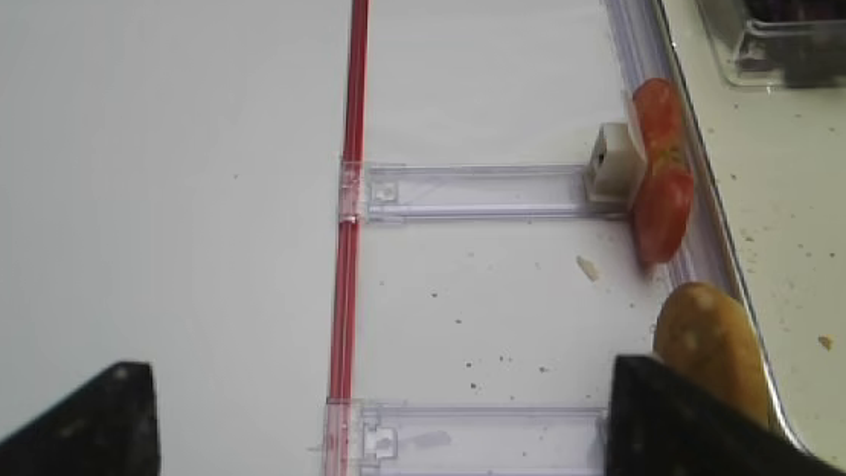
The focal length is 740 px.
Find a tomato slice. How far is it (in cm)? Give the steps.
Location: (662, 205)
Edges: (650, 264), (670, 167)
Size in pixels = √((670 - 650)² + (264 - 167)²) = 99 px
Real size ≈ 4.7 cm
Depth = focal length · real size / size in pixels = 740 · 4.7 / 99 = 35.1 cm
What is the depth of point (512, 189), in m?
0.40
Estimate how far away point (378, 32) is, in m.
0.48
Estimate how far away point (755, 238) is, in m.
0.38
